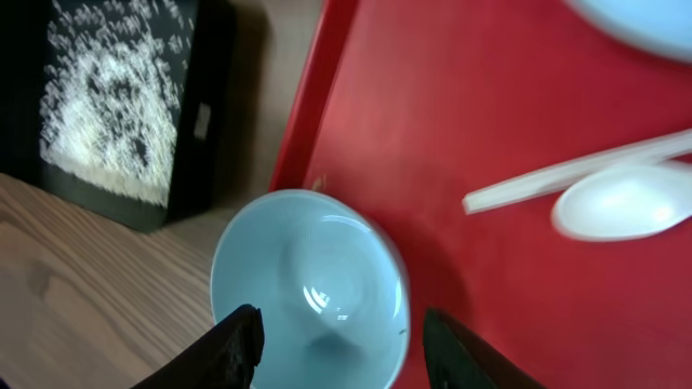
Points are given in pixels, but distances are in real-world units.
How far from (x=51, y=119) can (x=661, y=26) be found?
482 mm

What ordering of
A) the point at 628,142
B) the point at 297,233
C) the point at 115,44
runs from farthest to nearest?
the point at 115,44, the point at 297,233, the point at 628,142

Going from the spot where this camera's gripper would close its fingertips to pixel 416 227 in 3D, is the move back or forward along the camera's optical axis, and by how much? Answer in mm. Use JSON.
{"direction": "forward", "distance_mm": 108}

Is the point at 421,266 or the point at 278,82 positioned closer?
the point at 421,266

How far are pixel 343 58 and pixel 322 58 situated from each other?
1.4 cm

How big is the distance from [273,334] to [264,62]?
18.2cm

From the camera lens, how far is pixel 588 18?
16.3cm

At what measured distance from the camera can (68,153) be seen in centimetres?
34.3

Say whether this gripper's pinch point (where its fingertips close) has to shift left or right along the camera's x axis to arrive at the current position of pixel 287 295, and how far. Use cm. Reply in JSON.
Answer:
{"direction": "left", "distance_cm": 3.6}

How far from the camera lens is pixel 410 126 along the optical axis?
20.2 centimetres

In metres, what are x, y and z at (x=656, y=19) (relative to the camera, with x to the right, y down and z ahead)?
(0.136, -0.075, 0.151)

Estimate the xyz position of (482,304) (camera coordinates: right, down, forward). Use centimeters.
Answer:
(7.6, 6.0, 18.9)

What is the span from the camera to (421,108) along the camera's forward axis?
199 millimetres

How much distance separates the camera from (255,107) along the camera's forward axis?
9.88 inches

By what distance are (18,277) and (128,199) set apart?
0.751 ft

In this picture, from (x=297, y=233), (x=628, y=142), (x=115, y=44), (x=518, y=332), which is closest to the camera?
(x=628, y=142)

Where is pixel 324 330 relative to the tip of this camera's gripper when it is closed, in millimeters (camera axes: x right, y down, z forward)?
(-11, 50, 123)

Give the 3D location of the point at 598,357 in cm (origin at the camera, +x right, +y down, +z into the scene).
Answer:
(12.3, 7.9, 16.7)

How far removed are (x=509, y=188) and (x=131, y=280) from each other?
0.320 meters

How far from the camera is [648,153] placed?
0.151 meters

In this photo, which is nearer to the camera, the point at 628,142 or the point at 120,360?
the point at 628,142

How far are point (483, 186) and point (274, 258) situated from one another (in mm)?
133

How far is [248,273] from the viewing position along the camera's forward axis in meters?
0.213

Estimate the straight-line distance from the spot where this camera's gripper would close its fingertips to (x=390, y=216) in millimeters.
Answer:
119

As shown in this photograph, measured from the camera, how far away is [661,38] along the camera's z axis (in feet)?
0.494

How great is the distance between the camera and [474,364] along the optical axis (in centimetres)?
6.1
